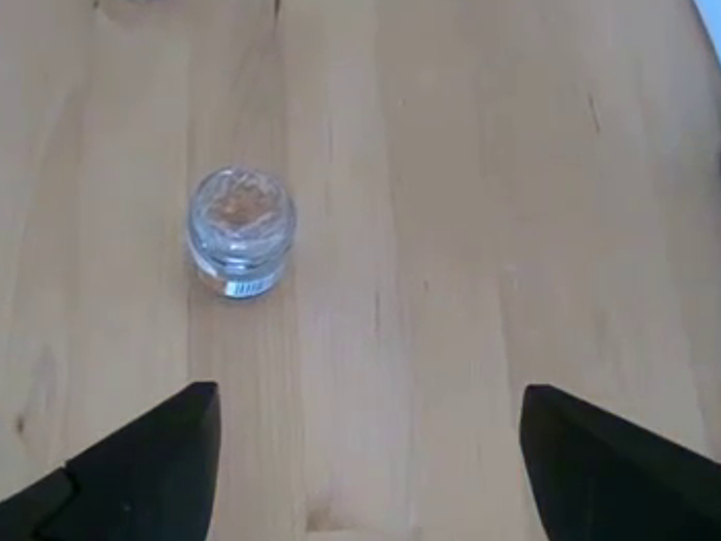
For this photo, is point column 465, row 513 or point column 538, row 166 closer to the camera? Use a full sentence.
Point column 465, row 513 and point column 538, row 166 differ in depth, and the closer of them is point column 465, row 513.
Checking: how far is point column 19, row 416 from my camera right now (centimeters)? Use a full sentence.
Looking through the camera, point column 19, row 416 is about 25.3 centimeters away.
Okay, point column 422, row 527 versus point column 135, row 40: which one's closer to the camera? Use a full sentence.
Looking at point column 422, row 527 and point column 135, row 40, the camera sits closer to point column 422, row 527.
